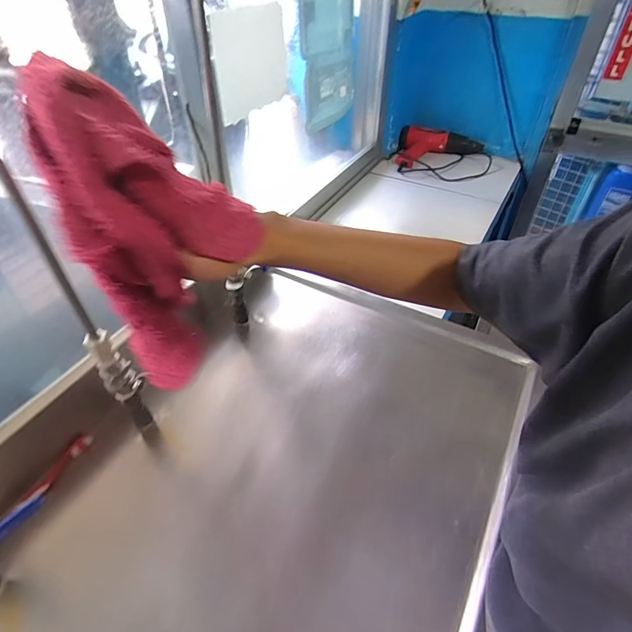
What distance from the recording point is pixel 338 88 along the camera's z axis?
98.9cm

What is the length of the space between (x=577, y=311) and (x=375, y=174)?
3.499 ft

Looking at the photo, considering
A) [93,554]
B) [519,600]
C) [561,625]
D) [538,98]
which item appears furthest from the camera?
[538,98]

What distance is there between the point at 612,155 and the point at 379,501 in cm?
109.6

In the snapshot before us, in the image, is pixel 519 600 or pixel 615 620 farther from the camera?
pixel 519 600

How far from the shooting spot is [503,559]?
41.8 centimetres

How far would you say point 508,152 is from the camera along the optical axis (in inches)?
50.81

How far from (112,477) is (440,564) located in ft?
1.58

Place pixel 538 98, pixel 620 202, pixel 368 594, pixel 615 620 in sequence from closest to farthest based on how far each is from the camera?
pixel 615 620, pixel 368 594, pixel 538 98, pixel 620 202

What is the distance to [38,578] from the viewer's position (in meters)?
0.52

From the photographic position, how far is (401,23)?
1.08 meters

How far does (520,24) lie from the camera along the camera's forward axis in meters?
1.08

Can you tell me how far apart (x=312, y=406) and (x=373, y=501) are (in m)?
0.18

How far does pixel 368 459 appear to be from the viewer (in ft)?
1.97

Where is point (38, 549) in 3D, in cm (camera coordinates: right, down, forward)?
(-36.6, 30.7, 53.5)

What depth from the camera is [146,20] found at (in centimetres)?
192.5

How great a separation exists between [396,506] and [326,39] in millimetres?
922

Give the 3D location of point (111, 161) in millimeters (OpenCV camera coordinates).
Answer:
(-111, -84, 221)

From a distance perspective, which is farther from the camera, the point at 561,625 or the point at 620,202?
the point at 620,202

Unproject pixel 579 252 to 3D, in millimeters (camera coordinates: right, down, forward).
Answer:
(185, -44, 286)

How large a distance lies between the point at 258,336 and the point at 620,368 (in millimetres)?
598

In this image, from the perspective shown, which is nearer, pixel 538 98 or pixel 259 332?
pixel 259 332

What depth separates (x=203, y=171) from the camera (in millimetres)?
728
